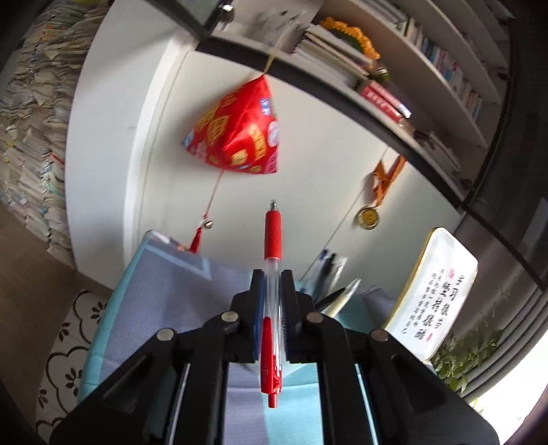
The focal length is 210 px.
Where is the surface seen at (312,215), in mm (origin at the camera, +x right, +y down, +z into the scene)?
(97, -20, 536)

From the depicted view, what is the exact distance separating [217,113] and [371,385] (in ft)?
1.173

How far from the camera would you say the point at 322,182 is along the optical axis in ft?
1.604

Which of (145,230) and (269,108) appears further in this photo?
(145,230)

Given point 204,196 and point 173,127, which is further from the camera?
point 204,196

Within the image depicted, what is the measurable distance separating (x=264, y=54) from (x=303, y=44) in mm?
112

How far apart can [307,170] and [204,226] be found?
0.259 m

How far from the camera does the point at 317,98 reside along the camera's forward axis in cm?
40.1

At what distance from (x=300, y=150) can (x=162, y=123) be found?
0.317 metres

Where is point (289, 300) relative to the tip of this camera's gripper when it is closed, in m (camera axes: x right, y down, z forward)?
(0.007, 0.001, -0.037)

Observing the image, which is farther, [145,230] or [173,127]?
[145,230]

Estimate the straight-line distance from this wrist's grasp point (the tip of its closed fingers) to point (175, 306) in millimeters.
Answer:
160

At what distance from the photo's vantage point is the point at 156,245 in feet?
0.914

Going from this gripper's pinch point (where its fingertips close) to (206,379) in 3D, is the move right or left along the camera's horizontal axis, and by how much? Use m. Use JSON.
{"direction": "left", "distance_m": 0.019}

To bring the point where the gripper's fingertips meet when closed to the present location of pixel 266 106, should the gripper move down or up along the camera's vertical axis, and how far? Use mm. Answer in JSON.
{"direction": "up", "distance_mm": 237}

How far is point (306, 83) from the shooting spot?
38.3cm

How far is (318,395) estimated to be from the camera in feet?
0.615

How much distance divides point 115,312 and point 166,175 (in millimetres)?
357

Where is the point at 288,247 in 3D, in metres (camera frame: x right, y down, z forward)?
(0.038, 0.067, 0.583)

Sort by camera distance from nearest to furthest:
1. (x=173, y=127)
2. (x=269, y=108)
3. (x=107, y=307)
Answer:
1. (x=107, y=307)
2. (x=269, y=108)
3. (x=173, y=127)

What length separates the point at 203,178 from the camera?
0.455 meters

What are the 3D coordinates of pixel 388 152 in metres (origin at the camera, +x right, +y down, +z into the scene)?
(0.291, -0.183, 0.460)

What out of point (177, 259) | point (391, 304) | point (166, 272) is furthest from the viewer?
point (391, 304)

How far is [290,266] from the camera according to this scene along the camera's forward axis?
621 millimetres

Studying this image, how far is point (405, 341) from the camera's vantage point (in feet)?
0.927

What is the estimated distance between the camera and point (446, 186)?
554 mm

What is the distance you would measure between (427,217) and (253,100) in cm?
65.1
